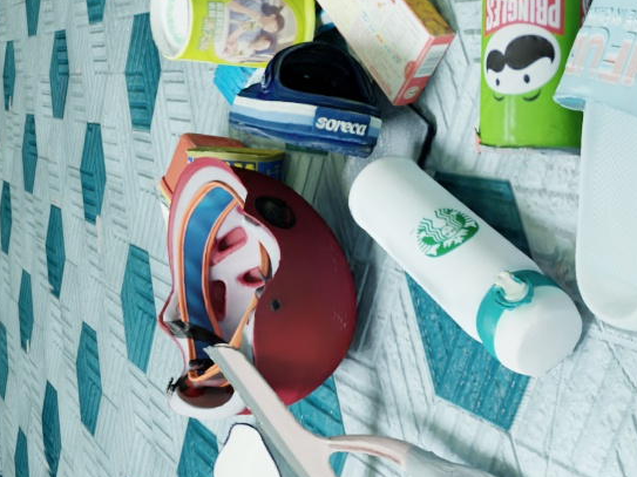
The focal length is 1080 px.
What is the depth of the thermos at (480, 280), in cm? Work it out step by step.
Opposite edges: (364, 167), (566, 358)
True size across the view ≈ 19.5 cm
Apparent size = √((566 - 364)² + (358 - 167)²) = 278 px
Distance from the camera = focal length · true size / apparent size = 1080 · 19.5 / 278 = 75.8 cm
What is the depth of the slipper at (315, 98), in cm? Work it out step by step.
Opposite edges: (229, 112), (381, 112)
True size across the view ≈ 12.8 cm
Apparent size = 381 - 229 = 152 px
Distance from the camera = focal length · true size / apparent size = 1080 · 12.8 / 152 = 90.9 cm
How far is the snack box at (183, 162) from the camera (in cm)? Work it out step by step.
Opposite edges: (166, 202), (241, 142)
True size across the view ≈ 10.7 cm
Apparent size = √((241 - 166)² + (202 - 142)²) = 96 px
Distance from the camera = focal length · true size / apparent size = 1080 · 10.7 / 96 = 120.4 cm
